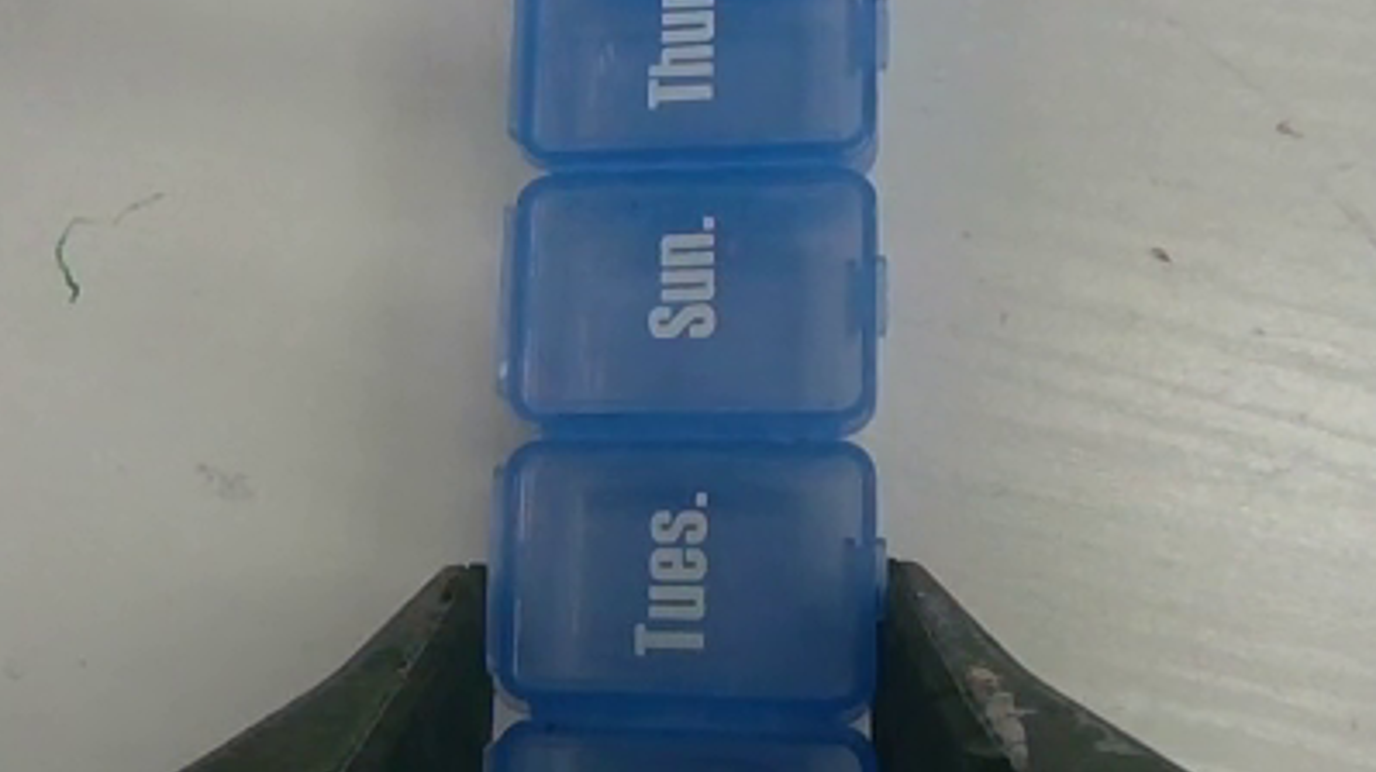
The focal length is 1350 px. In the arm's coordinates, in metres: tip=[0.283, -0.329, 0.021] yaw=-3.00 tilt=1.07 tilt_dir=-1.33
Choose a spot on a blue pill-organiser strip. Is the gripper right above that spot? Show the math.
Blue pill-organiser strip: pixel (688, 298)
Spot straight below the gripper: (682, 591)
Offset right in the image ≈ 0.003 m
Offset up in the image ≈ 0.030 m
Image right, in the arm's axes = (cos(yaw), sin(yaw)) = (cos(-3.00), sin(-3.00)) = (-0.990, -0.141)
Image up, in the arm's axes = (-sin(yaw), cos(yaw)) = (0.141, -0.990)
Move = offset right × image right + offset up × image up = 0.003 × (-0.990, -0.141) + 0.030 × (0.141, -0.990) = (0.001, -0.030) m
Goal = tip + move = (0.283, -0.329) + (0.001, -0.030) = (0.284, -0.359) m
Length of the move = √(0.001² + (-0.030)²) = 0.030 m
Lined up (within 0.02 m)? 0.030 ≥ 0.02, so no
